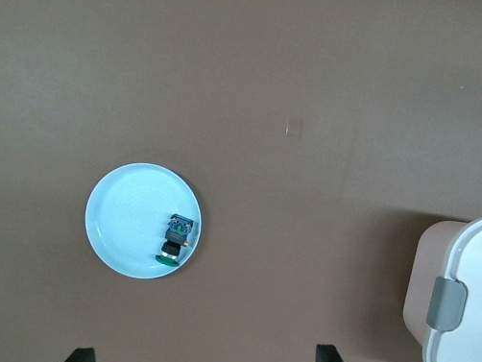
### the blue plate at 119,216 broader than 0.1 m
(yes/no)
yes

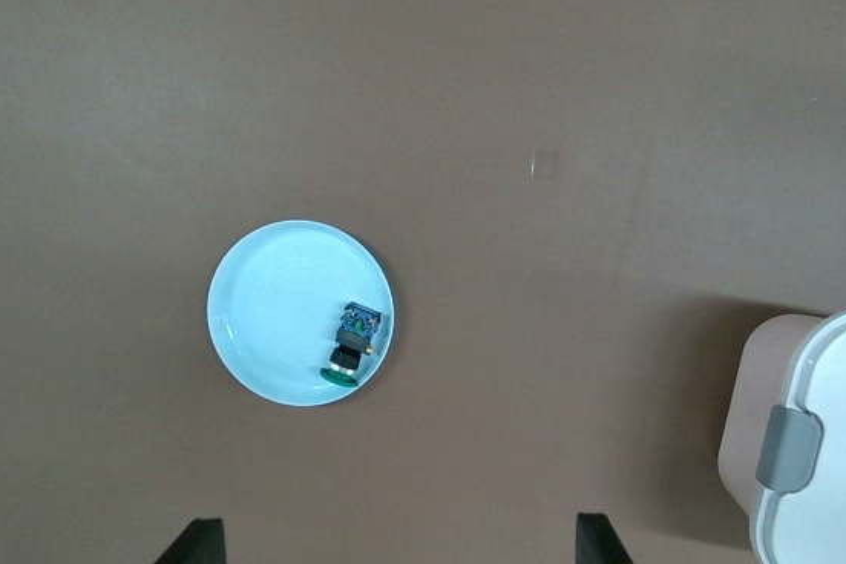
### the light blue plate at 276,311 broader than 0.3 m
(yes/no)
no

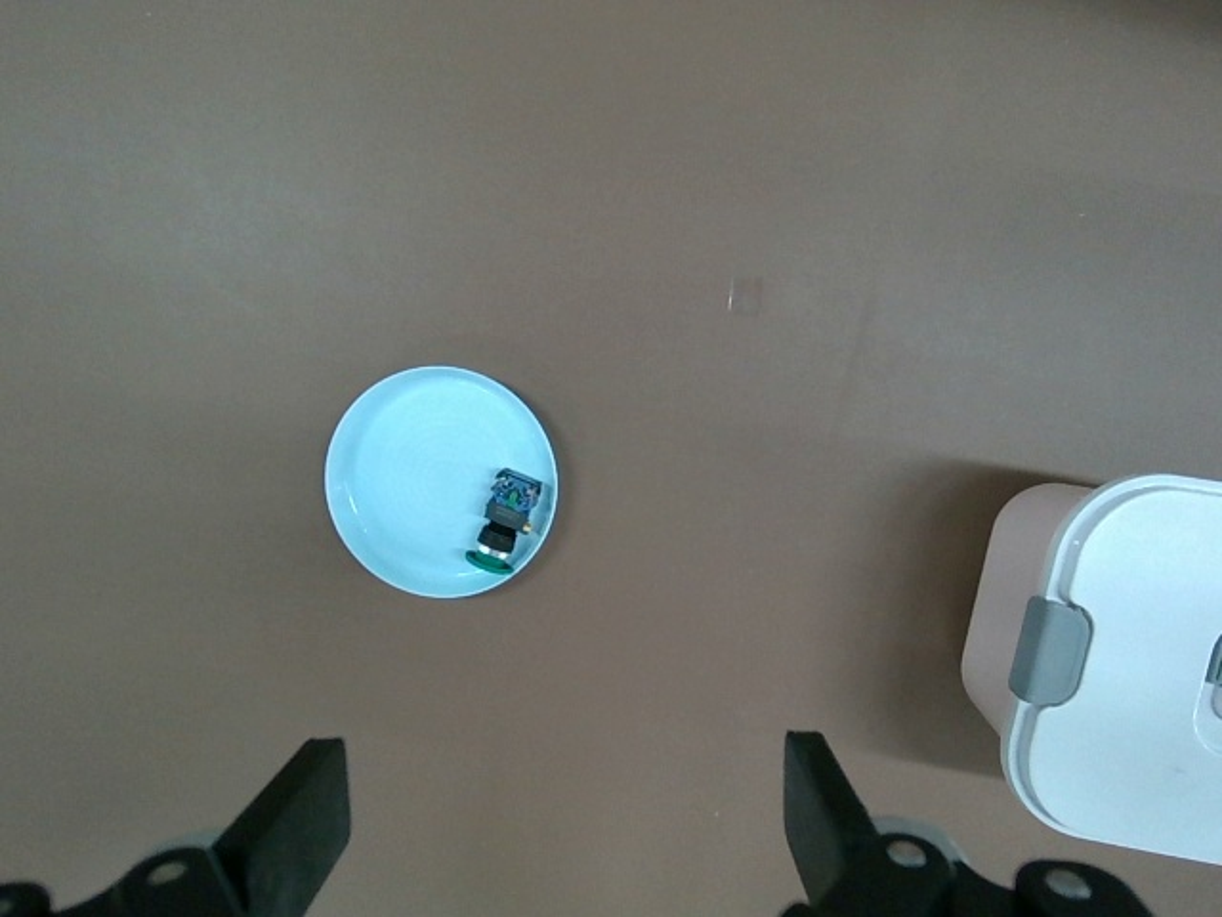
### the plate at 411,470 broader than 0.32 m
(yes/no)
no

